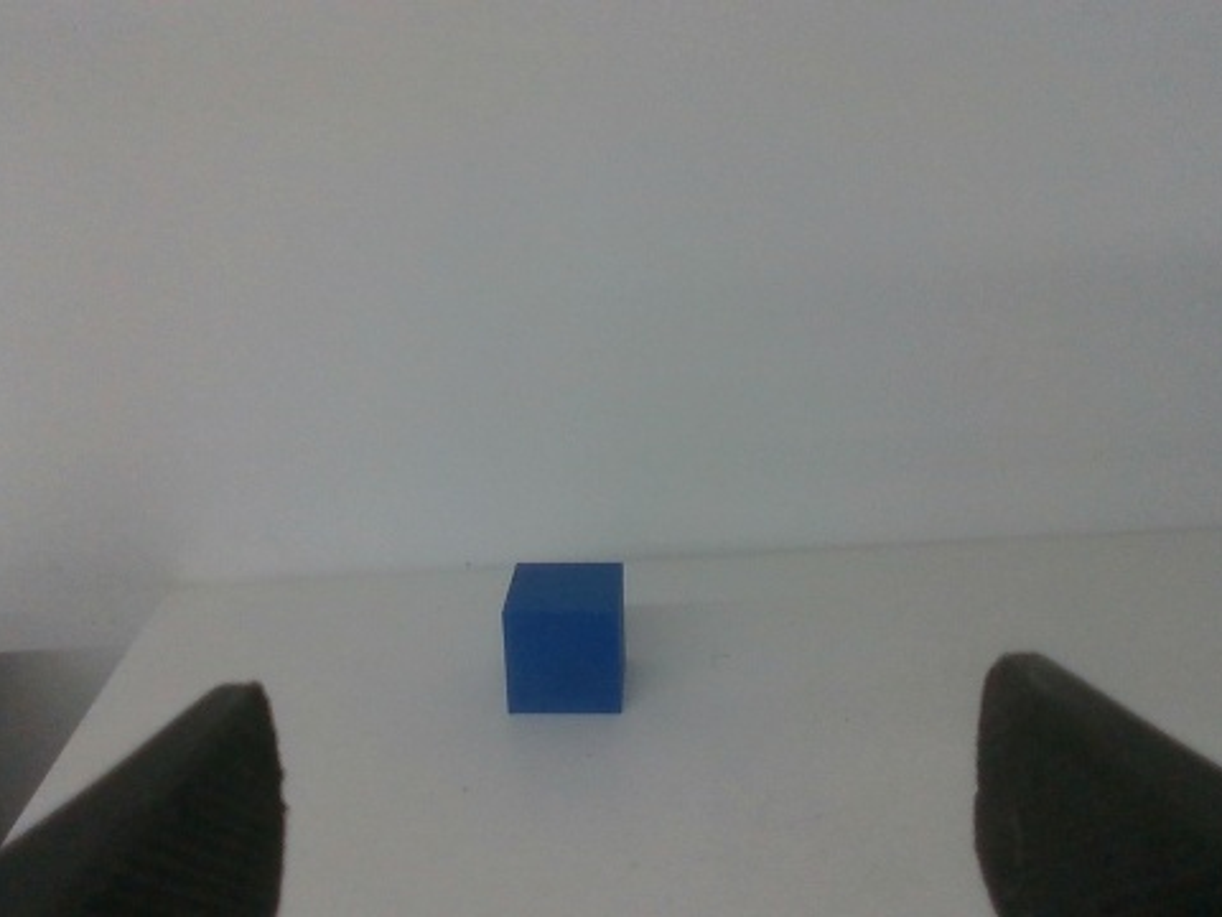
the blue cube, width 0.051m
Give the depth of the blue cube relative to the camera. 0.501m
